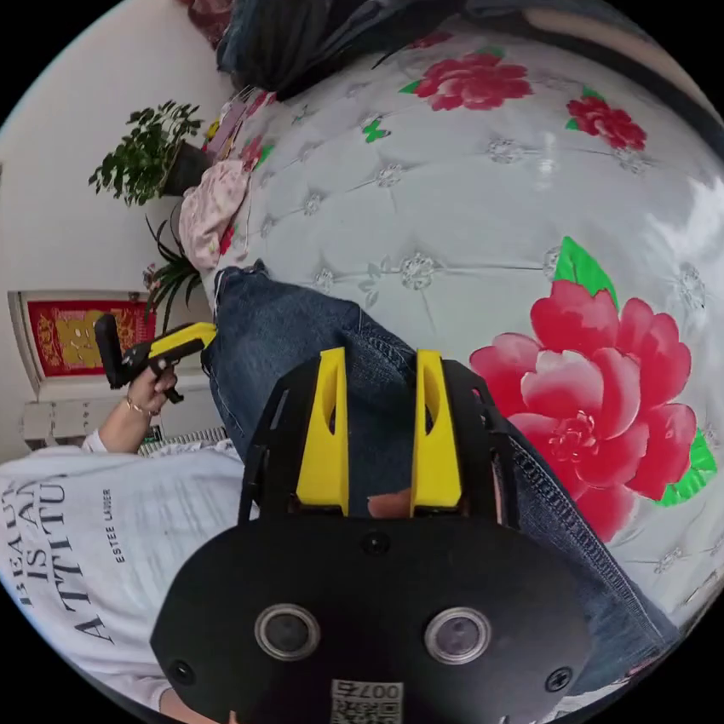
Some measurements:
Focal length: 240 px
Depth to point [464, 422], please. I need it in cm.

7.8

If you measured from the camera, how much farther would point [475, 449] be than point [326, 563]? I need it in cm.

2.8

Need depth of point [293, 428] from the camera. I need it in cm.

8.0

